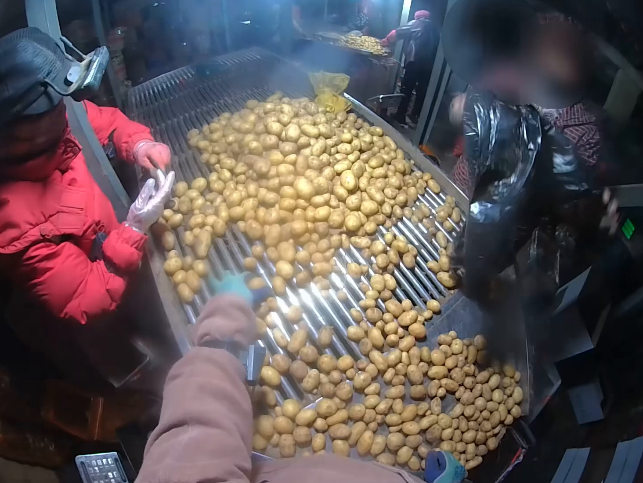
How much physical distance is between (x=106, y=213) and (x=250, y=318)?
41.4cm

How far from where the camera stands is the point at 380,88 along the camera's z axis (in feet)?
6.71

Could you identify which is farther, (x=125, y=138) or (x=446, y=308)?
(x=446, y=308)

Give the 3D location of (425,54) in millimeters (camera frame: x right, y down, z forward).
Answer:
(892, -1597, 1757)

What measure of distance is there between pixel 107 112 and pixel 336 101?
0.86 m

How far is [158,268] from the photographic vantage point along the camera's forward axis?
0.60 m

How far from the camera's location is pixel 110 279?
43.4 cm

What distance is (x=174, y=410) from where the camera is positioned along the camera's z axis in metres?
0.22

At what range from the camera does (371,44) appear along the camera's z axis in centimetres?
208.5

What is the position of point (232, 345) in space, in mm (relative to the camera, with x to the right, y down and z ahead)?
(-145, 169, 403)

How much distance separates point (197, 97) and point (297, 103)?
650 mm

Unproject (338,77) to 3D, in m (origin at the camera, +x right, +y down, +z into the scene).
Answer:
(0.084, -0.763, 1.088)

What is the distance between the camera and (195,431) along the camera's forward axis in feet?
0.69

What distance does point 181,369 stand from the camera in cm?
30.6

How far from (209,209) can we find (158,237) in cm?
17.4

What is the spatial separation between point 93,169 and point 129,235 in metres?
0.20

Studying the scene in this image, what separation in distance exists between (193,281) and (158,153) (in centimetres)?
31.9

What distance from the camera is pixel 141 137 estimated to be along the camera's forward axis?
0.52 meters

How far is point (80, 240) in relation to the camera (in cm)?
38.8
